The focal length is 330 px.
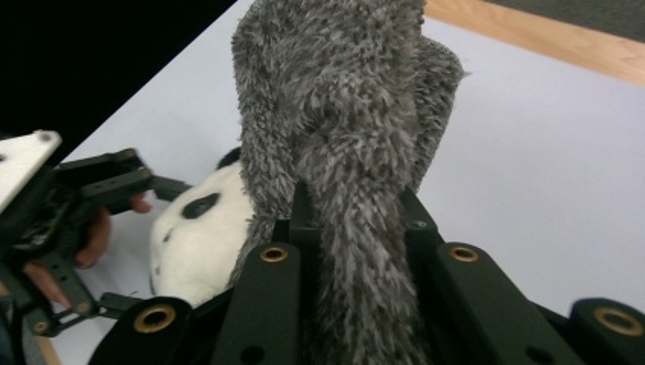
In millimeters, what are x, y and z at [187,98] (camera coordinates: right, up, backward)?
(-166, 107, -411)

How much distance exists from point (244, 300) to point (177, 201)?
0.690ft

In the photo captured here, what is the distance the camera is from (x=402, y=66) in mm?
95

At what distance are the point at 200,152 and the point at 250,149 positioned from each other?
10.28 inches

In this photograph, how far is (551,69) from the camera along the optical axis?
0.989ft

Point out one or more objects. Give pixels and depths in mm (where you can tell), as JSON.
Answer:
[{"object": "panda", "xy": [196, 236]}, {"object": "cloth", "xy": [343, 114], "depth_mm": 91}]

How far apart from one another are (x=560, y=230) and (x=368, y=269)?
9.33 inches

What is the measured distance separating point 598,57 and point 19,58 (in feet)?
2.46

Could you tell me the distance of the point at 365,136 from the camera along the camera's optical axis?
8.8cm

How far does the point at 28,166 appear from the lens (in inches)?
7.78

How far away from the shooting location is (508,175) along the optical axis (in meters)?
0.27

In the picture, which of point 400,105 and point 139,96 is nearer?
point 400,105

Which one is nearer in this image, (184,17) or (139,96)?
(139,96)

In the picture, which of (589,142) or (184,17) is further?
(184,17)

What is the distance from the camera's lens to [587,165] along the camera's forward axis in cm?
25.7

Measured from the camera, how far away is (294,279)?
0.07 meters

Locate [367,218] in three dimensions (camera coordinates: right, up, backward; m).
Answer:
(0.011, -0.008, -0.079)

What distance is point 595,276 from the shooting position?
8.85 inches
